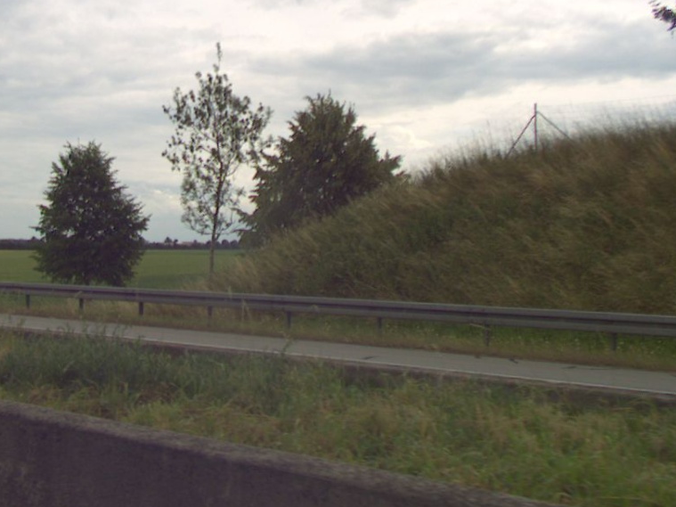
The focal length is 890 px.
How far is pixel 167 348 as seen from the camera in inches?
563

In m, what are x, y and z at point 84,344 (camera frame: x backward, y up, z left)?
(-14.37, -1.50, 4.19)

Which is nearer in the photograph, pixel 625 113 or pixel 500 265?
pixel 500 265

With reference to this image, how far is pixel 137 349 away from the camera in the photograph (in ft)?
45.3

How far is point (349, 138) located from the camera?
37.3 m

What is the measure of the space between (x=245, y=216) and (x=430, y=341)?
72.1ft

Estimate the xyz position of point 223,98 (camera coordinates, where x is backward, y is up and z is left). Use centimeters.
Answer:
(-2755, 469, 356)

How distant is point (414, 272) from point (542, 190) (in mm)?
3977

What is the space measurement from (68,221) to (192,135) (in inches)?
366

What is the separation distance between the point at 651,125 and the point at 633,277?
621 cm

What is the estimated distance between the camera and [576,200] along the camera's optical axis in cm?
2222

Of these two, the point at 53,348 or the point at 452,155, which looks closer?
the point at 53,348

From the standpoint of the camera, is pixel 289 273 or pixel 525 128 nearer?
pixel 289 273

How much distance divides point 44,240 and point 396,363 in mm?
24808

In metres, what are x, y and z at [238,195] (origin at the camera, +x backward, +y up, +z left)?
(-28.63, 1.79, 3.21)

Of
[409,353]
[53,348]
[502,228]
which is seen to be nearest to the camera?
[53,348]

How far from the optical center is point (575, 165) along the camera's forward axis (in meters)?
24.1

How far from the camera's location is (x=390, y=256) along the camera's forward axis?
2236cm

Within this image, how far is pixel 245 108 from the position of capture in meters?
27.8

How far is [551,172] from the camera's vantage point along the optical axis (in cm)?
2370

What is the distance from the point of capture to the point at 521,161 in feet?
83.9

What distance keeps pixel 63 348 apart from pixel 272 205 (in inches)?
876

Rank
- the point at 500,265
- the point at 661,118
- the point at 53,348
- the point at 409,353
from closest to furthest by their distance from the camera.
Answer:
the point at 53,348 → the point at 409,353 → the point at 500,265 → the point at 661,118
